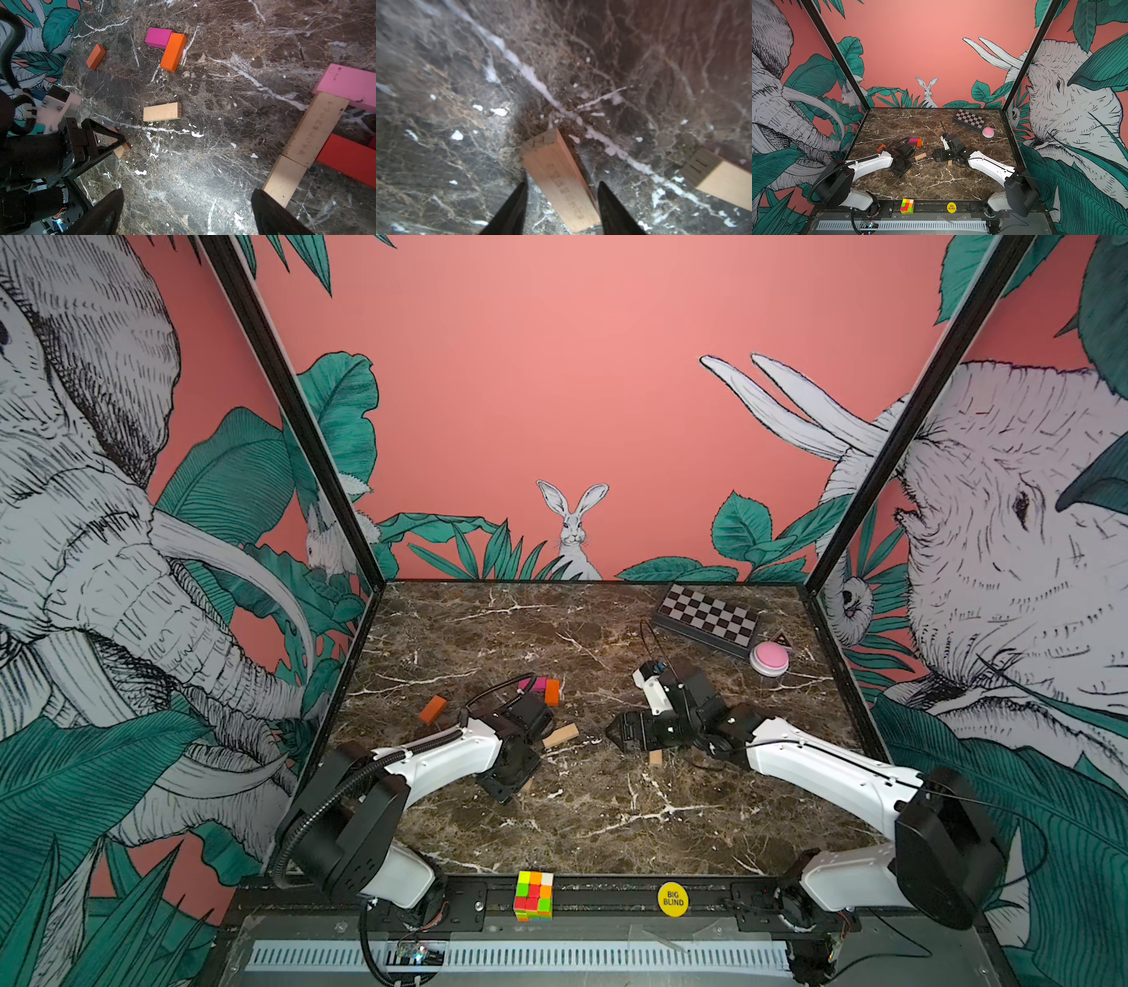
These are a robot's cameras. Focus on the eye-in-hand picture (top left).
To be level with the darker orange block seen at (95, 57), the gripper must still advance 0.32 m.
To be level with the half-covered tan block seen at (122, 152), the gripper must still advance 0.15 m.
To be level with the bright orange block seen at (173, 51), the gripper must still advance 0.20 m.
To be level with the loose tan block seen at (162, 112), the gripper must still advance 0.15 m.
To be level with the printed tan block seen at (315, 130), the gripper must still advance 0.06 m.
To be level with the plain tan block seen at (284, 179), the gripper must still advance 0.04 m.
